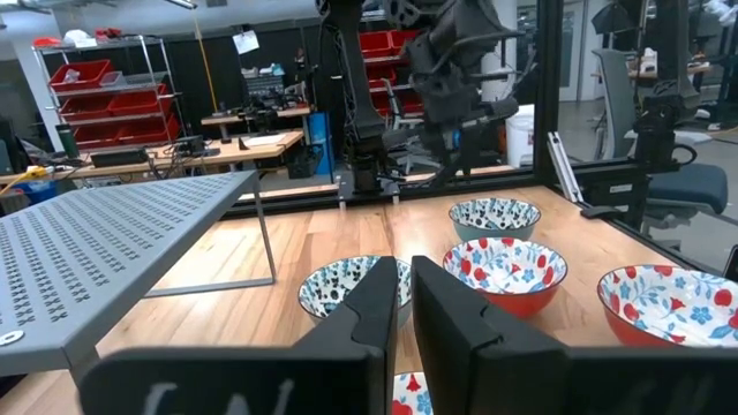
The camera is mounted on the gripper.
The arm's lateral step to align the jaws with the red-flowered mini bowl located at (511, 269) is fifteen centimetres right.
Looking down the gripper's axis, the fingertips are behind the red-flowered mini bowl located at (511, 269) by twenty-eight centimetres.
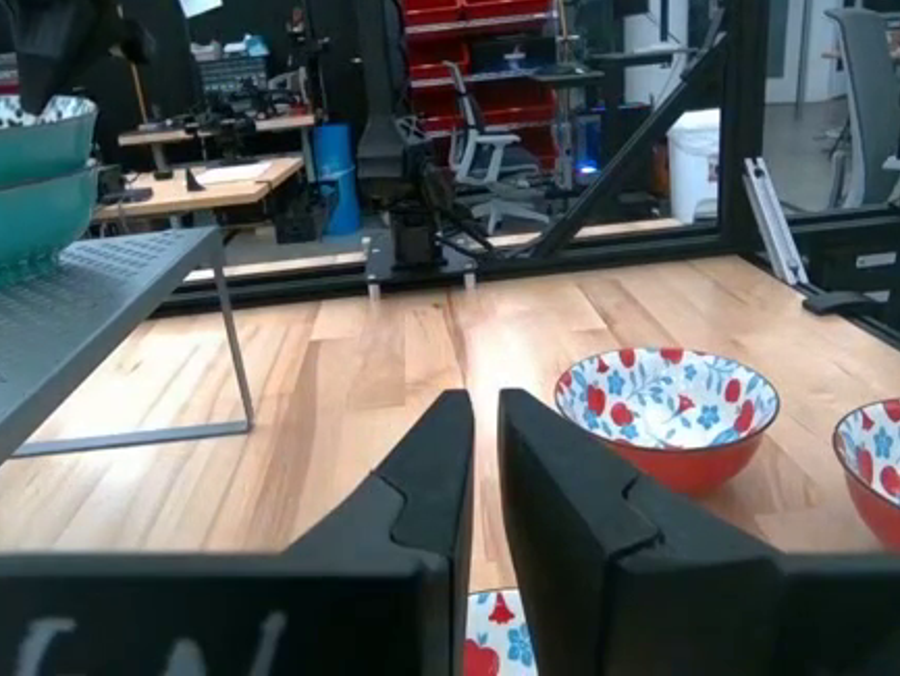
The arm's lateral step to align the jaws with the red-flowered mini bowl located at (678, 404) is fifteen centimetres right.
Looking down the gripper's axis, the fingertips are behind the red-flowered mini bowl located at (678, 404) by twenty-eight centimetres.
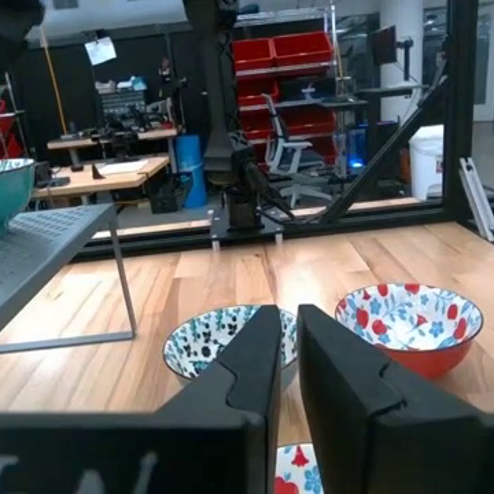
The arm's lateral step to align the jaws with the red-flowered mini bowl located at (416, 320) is fifteen centimetres right.
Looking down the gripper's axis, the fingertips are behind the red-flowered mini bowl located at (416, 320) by twenty-eight centimetres.
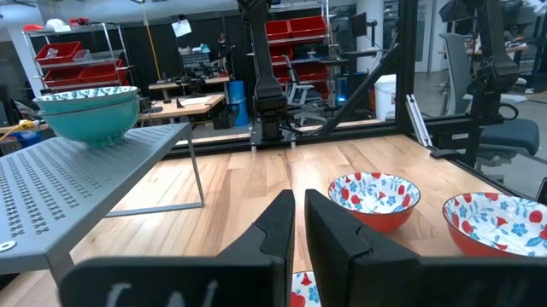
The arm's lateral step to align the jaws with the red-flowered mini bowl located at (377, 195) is fifteen centimetres right.
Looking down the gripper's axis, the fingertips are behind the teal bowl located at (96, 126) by twenty-three centimetres.
